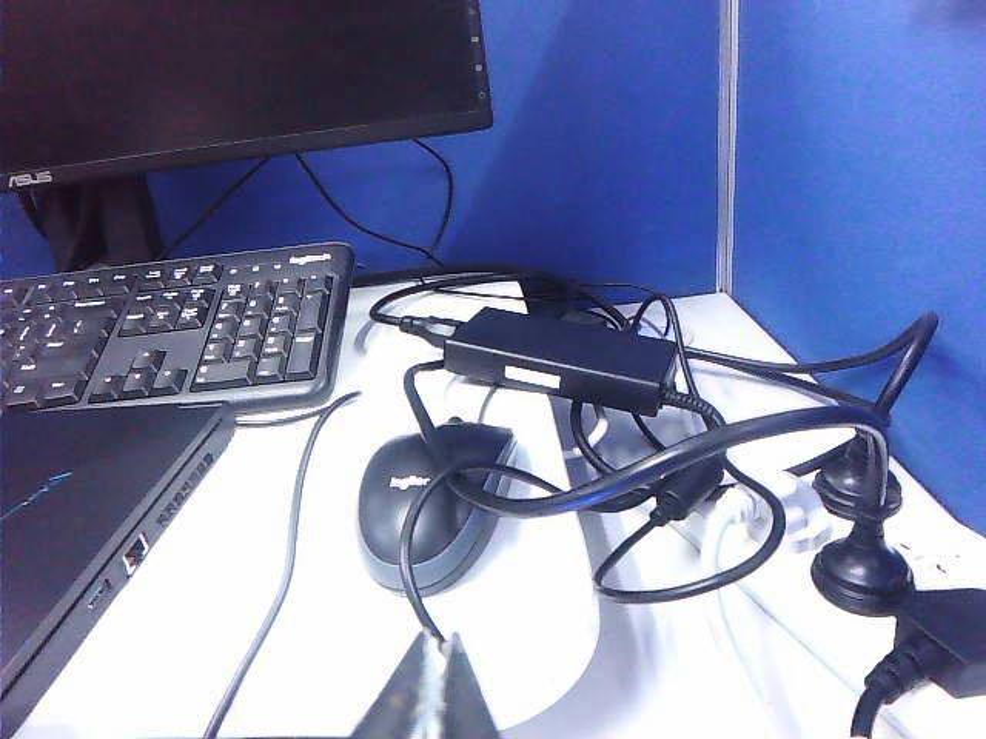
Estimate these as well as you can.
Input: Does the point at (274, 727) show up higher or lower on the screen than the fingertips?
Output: Lower
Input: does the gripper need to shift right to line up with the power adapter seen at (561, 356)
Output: Yes
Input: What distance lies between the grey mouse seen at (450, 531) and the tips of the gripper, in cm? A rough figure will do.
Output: 17cm
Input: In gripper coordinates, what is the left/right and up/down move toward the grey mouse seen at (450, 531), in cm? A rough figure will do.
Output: Left 1cm, down 11cm
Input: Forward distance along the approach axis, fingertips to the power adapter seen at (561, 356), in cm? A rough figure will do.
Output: 28cm
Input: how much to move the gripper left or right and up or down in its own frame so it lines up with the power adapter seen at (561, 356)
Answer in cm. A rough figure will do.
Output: Right 4cm, down 12cm
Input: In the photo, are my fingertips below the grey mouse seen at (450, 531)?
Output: Yes
